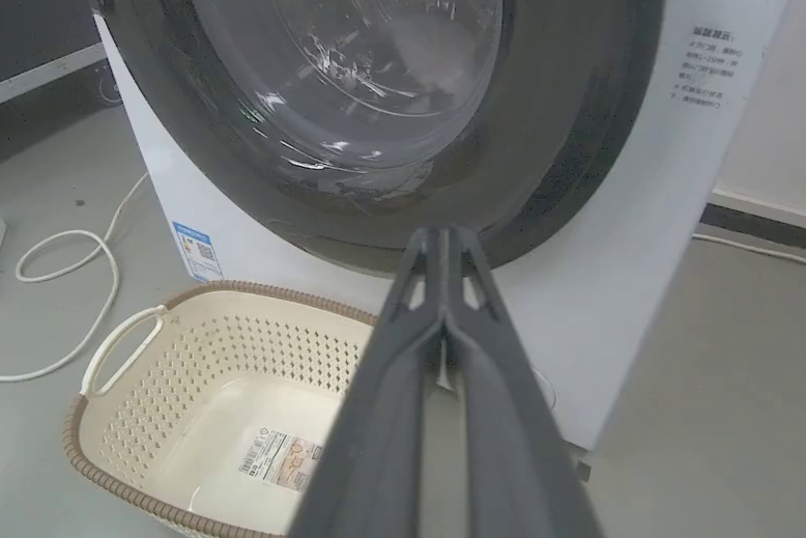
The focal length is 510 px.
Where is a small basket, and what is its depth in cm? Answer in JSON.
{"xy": [197, 433], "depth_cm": 59.8}
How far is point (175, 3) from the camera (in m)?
0.455
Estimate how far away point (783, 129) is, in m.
0.778
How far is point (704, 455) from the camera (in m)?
0.592
